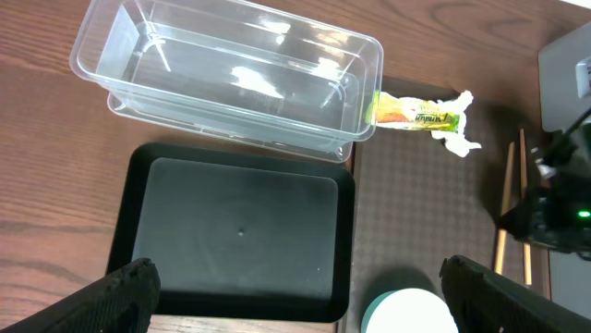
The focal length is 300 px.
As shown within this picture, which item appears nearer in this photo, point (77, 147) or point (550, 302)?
point (550, 302)

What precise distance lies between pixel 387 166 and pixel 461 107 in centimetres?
13.5

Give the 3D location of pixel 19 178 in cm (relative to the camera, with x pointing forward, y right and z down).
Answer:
(35.4, -33.1, 1.4)

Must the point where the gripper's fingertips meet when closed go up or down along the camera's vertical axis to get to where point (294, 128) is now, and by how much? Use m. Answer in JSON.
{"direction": "up", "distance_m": 0.076}

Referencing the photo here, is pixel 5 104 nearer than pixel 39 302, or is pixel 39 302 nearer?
pixel 39 302

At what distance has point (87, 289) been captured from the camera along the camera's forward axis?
2.77 inches

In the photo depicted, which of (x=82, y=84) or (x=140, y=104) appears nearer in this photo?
(x=140, y=104)

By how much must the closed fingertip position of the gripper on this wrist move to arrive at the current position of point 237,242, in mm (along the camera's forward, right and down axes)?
(282, -74, 61)

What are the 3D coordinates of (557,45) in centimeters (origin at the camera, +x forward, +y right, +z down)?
(49.8, 43.6, -20.3)

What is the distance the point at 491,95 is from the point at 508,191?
16.0cm

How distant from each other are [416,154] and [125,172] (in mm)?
399

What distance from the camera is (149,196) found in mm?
372

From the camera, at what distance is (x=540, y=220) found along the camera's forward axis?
1.098 feet

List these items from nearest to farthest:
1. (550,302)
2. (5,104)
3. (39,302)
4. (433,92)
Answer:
(550,302), (39,302), (5,104), (433,92)

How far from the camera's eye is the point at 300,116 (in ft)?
1.40

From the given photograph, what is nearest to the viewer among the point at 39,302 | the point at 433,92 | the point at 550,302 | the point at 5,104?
the point at 550,302

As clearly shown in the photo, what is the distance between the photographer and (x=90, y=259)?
0.35 m

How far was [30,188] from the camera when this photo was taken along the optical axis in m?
0.35

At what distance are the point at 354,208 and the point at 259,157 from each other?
144 millimetres

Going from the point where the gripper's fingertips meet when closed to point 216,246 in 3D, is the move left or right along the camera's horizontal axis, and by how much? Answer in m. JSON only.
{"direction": "left", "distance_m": 0.099}

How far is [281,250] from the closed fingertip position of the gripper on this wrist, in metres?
0.30

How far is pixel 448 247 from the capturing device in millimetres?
421

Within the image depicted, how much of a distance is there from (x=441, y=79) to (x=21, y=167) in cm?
59.8

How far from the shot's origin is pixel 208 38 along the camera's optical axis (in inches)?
16.42

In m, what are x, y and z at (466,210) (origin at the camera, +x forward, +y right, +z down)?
(0.438, 0.249, 0.064)

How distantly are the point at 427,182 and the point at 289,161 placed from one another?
0.673ft

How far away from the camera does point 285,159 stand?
0.40m
